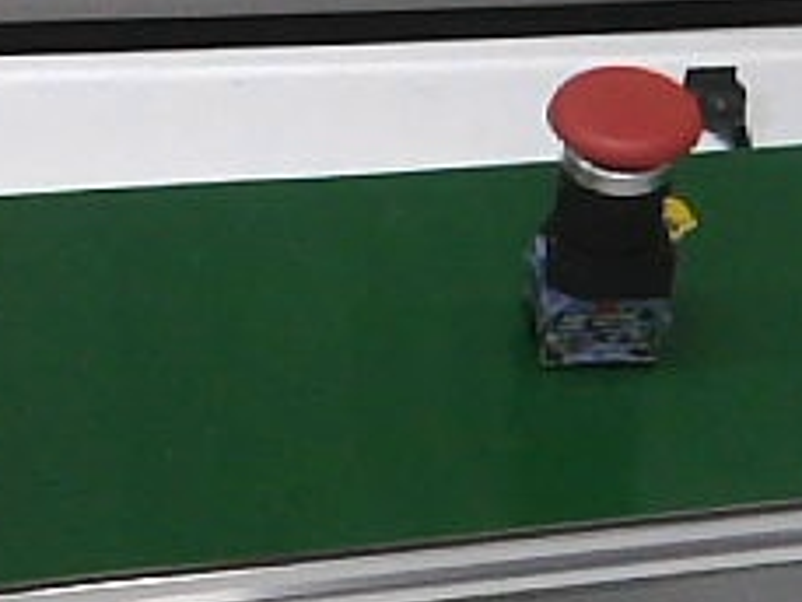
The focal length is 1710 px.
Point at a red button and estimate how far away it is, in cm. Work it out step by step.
Location: (625, 117)
Edge pixels: (551, 119), (702, 119)
Span in the image = 702 - 551 = 151 px
True span ≈ 3.7 cm
Depth = focal length · true span / span in the image = 1710 · 3.7 / 151 = 41.9 cm
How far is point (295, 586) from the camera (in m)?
0.413
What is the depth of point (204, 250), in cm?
48.4
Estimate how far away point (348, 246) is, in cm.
49.0
